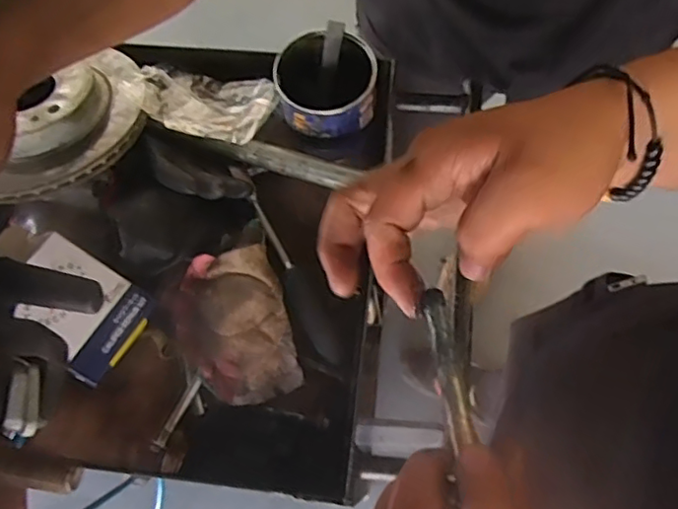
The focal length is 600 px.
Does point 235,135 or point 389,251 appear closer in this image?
point 389,251

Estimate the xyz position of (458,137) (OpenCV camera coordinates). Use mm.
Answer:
(51, -50, 255)

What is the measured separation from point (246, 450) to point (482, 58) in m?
0.485

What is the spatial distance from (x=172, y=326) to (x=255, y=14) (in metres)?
1.545

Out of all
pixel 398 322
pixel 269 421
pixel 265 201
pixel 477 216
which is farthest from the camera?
pixel 398 322

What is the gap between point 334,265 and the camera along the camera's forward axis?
0.298 meters

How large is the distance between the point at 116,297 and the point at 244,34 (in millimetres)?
1550

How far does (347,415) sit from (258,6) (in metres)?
1.632

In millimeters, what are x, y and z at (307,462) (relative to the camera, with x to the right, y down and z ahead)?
(-27, 182, 526)

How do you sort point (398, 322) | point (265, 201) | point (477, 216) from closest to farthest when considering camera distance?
point (477, 216) → point (265, 201) → point (398, 322)

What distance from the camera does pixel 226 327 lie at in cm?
55.6

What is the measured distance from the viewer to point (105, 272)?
21.54 inches

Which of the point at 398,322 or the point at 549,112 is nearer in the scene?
the point at 549,112

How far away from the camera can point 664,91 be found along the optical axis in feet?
0.882

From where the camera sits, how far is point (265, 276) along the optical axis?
0.561 m

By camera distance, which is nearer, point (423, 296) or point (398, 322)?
point (423, 296)

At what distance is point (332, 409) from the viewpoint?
0.551 m

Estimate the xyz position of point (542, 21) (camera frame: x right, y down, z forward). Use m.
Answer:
(0.206, -0.236, 0.608)

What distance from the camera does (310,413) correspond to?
1.804 feet

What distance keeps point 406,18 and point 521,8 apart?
134 mm

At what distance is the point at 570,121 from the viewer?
259 millimetres

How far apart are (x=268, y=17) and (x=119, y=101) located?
4.620 ft

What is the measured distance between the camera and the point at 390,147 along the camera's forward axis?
2.289ft
